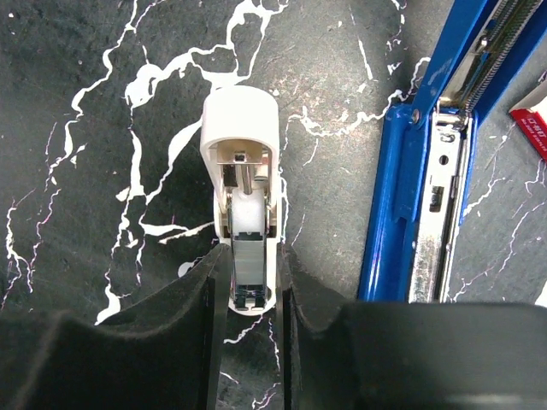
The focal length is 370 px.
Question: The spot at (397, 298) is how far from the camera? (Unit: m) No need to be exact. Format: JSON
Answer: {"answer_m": 0.16}

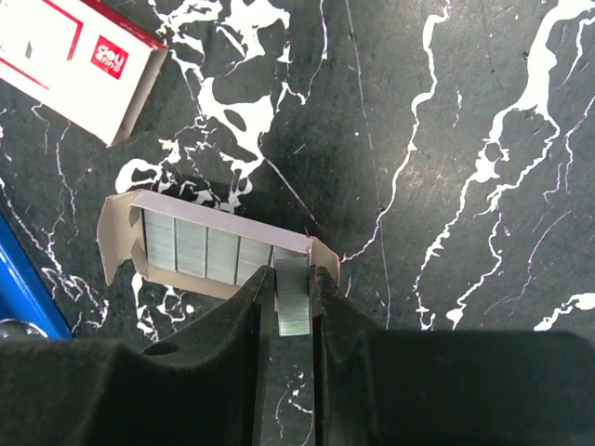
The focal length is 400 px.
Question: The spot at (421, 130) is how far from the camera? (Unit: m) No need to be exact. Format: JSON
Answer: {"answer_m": 0.14}

